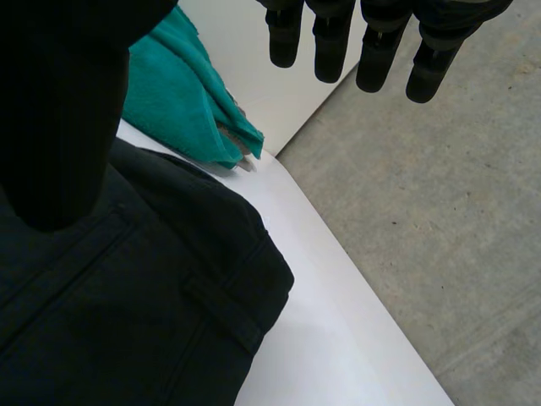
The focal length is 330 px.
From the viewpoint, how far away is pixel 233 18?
632mm

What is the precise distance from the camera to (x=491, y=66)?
55.3 centimetres

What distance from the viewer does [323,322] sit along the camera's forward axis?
0.331 m

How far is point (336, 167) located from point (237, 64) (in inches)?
11.67

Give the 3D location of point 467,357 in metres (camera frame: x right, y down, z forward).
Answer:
(0.261, 0.205, 0.430)

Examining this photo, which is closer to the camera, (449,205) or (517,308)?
(517,308)

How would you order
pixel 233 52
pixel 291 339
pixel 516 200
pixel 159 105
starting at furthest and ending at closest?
pixel 233 52 → pixel 516 200 → pixel 159 105 → pixel 291 339

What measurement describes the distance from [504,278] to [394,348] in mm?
174

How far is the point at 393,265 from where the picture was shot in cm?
54.5

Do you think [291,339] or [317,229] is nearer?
[291,339]

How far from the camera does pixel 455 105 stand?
1.881 ft

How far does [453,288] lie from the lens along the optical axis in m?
0.471

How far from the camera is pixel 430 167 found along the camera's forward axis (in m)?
0.562

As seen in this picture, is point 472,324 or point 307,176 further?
point 307,176

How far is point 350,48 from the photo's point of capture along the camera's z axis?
74.8 centimetres

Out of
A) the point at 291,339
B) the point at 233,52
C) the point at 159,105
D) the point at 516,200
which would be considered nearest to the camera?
the point at 291,339

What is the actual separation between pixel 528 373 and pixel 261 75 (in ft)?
2.144

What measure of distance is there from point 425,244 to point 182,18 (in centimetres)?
53.5

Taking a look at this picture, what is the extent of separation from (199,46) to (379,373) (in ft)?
1.774

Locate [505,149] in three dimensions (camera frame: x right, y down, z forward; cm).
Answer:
(35.3, -7.6, 49.1)

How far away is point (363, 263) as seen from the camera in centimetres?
58.3

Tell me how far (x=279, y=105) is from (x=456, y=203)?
16.88 inches

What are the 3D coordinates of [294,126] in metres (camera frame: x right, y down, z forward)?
(0.065, -0.179, 0.811)
